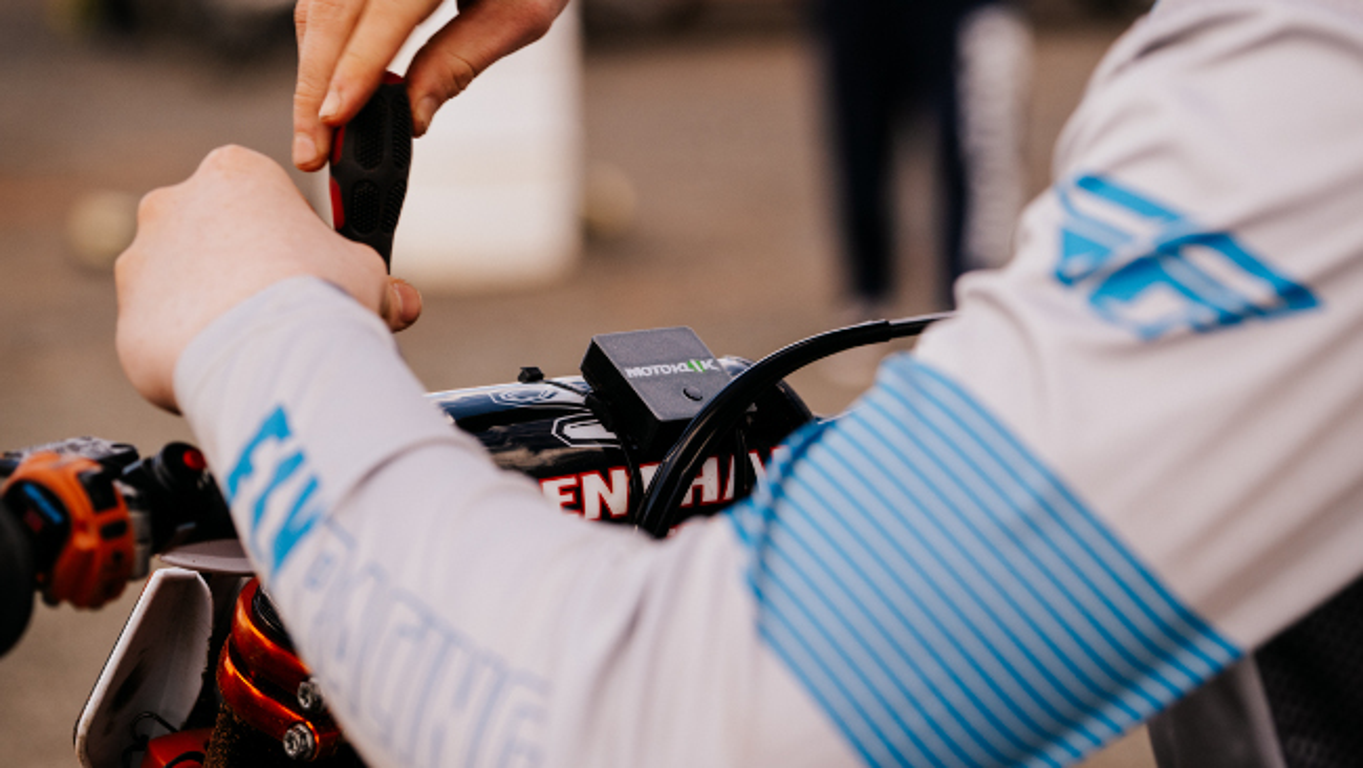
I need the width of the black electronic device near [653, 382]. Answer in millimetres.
67
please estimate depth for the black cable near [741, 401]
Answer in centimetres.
89.6
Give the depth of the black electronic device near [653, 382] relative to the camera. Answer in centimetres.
92.1
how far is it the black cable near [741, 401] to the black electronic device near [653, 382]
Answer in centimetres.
4.9
